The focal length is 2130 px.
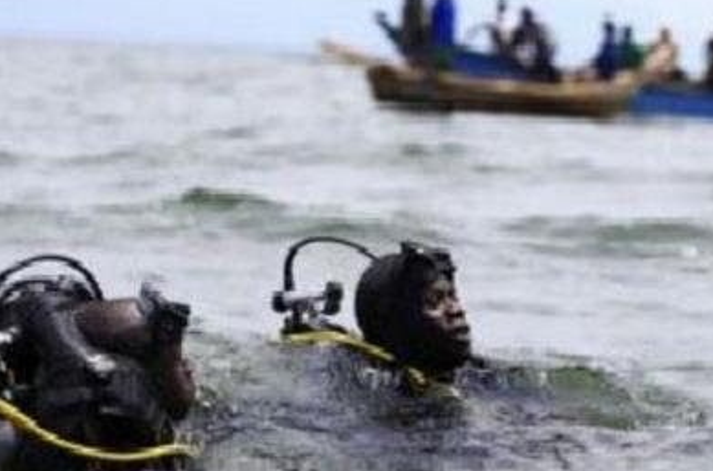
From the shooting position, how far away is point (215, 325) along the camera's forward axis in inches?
450

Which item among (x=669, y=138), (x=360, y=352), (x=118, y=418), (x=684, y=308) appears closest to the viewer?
(x=118, y=418)

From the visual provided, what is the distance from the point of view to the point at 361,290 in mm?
8014

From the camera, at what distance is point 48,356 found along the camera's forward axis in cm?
645

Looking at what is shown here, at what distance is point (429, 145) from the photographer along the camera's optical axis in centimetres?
2816

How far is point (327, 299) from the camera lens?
818 cm

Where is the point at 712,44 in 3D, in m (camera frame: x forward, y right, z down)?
(39.27, 6.55, -3.51)

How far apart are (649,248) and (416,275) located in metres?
9.39

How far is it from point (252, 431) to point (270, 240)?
8522mm

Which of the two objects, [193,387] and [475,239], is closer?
[193,387]

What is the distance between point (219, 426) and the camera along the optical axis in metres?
7.82

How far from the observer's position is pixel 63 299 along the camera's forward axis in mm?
6737

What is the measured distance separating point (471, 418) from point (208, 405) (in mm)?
1008

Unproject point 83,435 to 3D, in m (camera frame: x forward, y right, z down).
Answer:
(6.39, -0.82, 0.60)

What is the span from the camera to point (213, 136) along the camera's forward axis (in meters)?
29.4

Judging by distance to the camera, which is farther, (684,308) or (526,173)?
(526,173)

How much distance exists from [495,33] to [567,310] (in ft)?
81.6

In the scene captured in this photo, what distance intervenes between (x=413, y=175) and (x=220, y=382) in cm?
1469

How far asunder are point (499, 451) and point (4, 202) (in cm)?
1098

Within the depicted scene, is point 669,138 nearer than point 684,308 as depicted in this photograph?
No

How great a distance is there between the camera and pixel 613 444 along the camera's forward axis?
8.20 m

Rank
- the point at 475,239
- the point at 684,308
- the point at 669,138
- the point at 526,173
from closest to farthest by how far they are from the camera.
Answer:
the point at 684,308
the point at 475,239
the point at 526,173
the point at 669,138

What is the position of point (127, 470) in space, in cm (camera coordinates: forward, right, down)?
(652, -70, 72)
